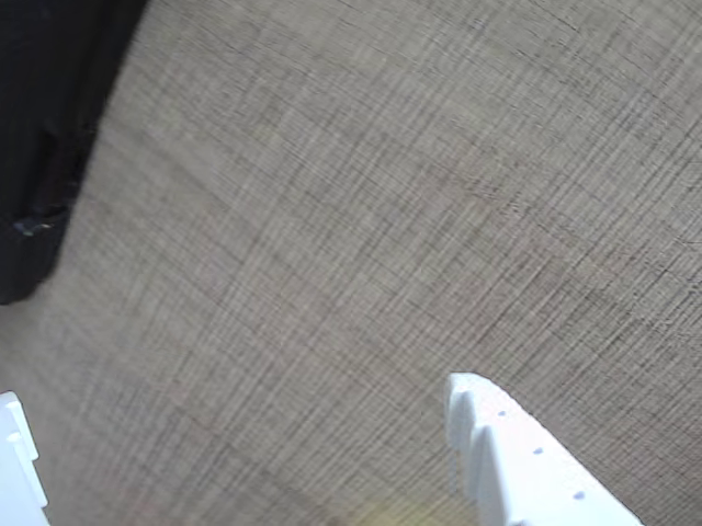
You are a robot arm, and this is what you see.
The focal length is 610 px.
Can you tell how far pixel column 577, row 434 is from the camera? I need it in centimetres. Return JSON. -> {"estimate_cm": 14.6}
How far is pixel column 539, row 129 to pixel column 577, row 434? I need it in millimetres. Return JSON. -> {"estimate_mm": 80}
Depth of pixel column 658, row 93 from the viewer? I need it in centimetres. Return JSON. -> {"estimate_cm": 10.7}
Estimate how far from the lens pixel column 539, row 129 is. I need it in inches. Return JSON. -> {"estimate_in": 4.6}
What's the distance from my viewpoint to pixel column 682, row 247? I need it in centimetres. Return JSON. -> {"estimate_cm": 11.9}
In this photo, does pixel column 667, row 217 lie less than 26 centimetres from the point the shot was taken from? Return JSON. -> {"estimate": true}
